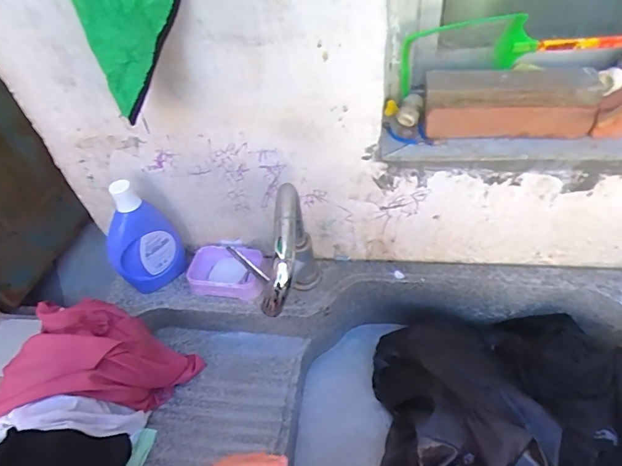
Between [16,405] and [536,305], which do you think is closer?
[16,405]

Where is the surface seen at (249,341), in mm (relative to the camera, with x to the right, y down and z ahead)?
(-107, 190, 747)

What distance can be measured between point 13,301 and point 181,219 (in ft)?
4.256

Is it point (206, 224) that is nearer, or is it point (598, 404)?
point (598, 404)

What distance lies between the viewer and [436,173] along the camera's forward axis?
22.89 inches

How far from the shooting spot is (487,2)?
0.557m

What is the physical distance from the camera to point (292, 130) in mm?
568

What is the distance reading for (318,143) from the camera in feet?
1.901

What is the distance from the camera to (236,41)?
0.487 metres

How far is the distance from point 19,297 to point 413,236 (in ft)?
5.332

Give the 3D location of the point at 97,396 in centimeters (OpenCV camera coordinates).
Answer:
(-28.8, 22.1, 58.1)

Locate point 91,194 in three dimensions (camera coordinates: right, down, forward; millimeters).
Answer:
(-377, -66, 738)

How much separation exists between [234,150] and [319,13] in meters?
0.230

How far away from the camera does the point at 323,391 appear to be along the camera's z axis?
0.740 m

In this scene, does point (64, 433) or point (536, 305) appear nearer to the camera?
point (64, 433)

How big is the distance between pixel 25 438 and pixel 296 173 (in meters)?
0.475

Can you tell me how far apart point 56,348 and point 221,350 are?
255mm

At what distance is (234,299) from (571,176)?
52.9 cm

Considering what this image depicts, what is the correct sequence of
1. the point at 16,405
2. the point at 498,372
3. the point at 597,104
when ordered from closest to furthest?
the point at 597,104 < the point at 16,405 < the point at 498,372

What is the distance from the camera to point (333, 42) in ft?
1.546

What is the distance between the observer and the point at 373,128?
1.783 feet

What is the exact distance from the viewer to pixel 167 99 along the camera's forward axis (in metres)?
0.551

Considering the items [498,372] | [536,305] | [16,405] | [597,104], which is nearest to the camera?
[597,104]
